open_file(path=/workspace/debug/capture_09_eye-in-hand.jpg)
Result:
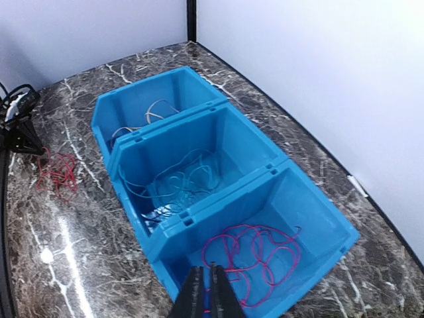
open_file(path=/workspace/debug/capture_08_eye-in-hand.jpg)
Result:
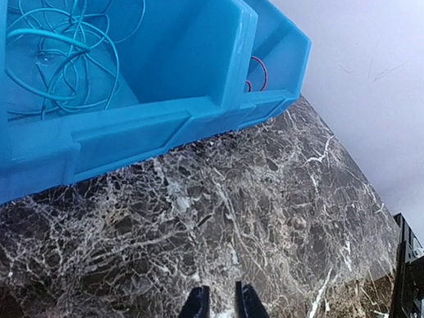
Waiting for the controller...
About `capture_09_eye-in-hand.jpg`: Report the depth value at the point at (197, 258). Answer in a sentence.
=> By my estimate, the point at (197, 258) is 329 mm from the camera.
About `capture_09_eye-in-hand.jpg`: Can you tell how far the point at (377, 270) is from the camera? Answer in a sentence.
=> By my estimate, the point at (377, 270) is 303 mm from the camera.
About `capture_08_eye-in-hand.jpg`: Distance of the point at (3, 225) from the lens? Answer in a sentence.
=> The point at (3, 225) sits 108 mm from the camera.
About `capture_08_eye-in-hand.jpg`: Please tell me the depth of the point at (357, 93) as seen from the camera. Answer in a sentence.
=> The estimated depth of the point at (357, 93) from the camera is 536 mm.
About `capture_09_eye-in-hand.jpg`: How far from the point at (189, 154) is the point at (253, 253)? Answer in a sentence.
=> As the crow flies, the point at (253, 253) to the point at (189, 154) is 208 mm.
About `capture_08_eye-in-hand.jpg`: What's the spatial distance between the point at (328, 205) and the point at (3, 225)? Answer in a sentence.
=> The estimated distance from the point at (3, 225) to the point at (328, 205) is 322 mm.
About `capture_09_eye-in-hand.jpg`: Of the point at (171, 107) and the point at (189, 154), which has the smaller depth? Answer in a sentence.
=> The point at (171, 107) and the point at (189, 154) differ in depth, and the closer of them is the point at (189, 154).
